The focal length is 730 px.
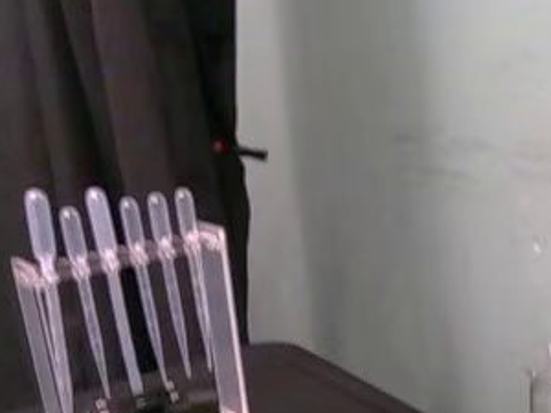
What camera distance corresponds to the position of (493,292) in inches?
36.59

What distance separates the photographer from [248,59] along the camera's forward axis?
4.773 feet

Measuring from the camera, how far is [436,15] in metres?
0.946

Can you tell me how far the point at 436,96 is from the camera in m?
0.971

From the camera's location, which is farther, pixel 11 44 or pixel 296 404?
pixel 11 44

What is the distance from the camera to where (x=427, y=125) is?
100.0 centimetres

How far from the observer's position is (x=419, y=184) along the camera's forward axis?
1.036 m

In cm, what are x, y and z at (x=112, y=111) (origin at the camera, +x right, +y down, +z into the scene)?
(-19.4, -11.4, 95.0)

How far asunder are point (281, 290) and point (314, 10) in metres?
0.580

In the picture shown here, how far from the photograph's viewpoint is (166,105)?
37.65 inches

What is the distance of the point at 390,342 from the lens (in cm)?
118.1

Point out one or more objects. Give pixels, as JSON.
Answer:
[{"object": "pipette stand", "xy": [127, 307]}]

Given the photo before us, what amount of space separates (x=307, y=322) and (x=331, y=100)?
18.26 inches

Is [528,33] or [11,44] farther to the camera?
[11,44]

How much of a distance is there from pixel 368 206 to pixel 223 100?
0.297 m

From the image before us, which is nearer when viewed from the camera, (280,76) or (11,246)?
(11,246)

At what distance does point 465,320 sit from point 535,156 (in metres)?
0.278

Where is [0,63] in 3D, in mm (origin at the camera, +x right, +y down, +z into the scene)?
(-378, -197, 1118)
